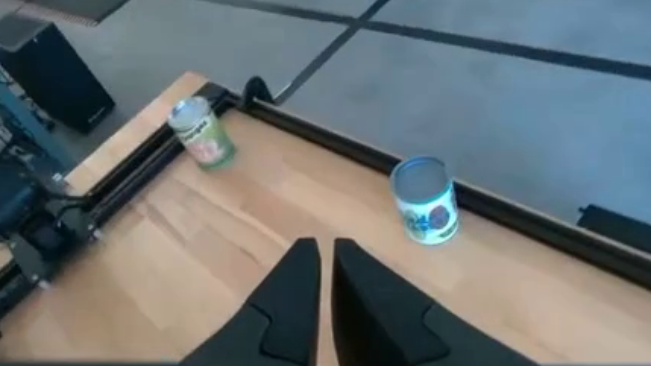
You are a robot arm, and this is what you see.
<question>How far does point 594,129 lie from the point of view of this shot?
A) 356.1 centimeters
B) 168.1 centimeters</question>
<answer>B)</answer>
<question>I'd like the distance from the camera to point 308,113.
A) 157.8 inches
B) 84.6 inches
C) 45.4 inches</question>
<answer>B)</answer>
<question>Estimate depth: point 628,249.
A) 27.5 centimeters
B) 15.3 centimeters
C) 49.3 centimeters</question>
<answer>C)</answer>
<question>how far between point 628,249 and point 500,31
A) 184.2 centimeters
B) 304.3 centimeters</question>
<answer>A)</answer>
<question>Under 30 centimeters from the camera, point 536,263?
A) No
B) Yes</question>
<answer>A)</answer>
